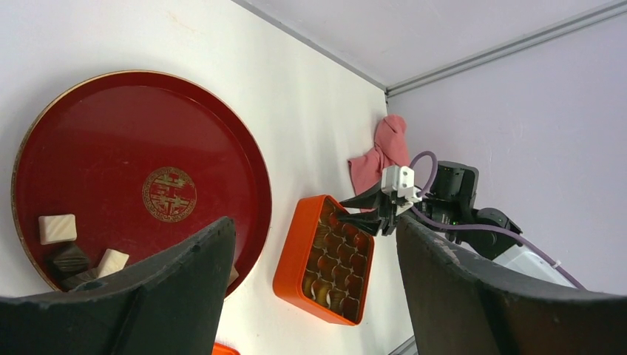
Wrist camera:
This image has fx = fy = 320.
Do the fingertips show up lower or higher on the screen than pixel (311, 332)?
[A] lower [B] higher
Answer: [B]
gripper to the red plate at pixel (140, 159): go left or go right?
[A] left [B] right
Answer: [A]
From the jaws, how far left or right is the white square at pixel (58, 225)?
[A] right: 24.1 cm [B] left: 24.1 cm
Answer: [B]
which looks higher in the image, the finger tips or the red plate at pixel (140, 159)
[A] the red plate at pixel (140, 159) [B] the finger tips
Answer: [A]
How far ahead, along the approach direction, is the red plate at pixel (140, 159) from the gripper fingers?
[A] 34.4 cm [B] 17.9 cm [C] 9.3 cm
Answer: [B]
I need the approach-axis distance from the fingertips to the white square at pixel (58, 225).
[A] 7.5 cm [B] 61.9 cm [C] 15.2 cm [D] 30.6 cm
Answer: [A]
